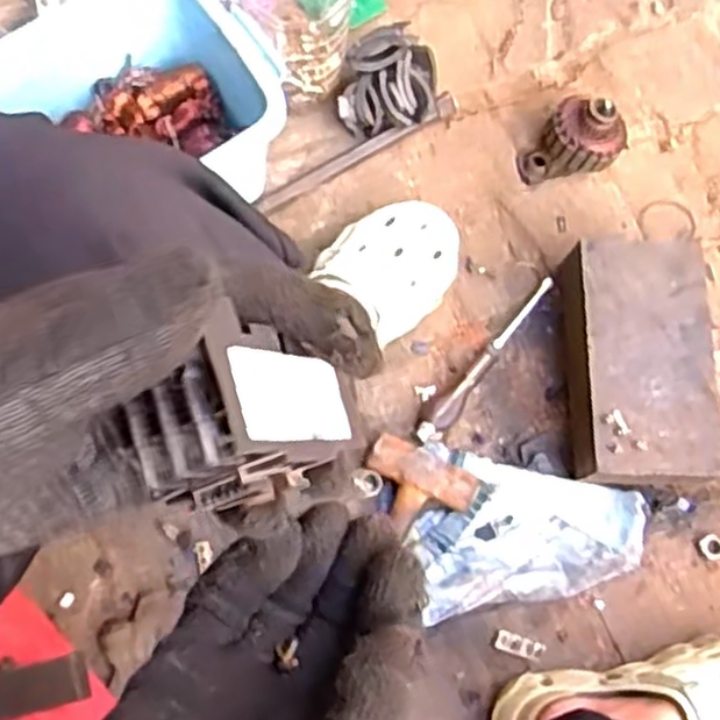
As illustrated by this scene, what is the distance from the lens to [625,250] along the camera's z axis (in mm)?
785

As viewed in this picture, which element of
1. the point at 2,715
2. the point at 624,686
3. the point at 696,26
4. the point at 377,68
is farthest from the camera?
the point at 696,26

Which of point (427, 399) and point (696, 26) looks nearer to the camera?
point (427, 399)

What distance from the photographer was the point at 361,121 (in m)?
0.849

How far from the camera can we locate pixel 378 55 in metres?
0.830

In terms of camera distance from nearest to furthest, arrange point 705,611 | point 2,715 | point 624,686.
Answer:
point 2,715 → point 624,686 → point 705,611

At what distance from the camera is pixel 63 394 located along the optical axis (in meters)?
0.205

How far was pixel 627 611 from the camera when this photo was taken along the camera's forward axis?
753mm

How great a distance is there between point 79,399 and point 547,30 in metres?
0.831

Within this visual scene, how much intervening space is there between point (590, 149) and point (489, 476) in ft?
1.079

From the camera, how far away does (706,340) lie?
77.2 cm

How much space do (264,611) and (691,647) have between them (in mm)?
557

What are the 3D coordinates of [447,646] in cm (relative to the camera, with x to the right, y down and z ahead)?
(7.8, 25.4, 74.7)

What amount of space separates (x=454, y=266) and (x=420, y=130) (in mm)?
173

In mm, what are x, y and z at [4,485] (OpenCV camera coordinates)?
(-94, 33, 220)

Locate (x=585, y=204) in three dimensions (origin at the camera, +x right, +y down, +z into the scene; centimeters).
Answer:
(22.8, -15.7, 86.7)

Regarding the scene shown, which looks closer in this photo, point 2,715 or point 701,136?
point 2,715

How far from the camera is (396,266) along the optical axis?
76.7 centimetres

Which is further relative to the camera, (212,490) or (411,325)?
(411,325)

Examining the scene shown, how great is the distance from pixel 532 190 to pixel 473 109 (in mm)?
106

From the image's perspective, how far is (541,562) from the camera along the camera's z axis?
2.482 ft

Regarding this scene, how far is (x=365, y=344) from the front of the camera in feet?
0.769

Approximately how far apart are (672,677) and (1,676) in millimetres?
496
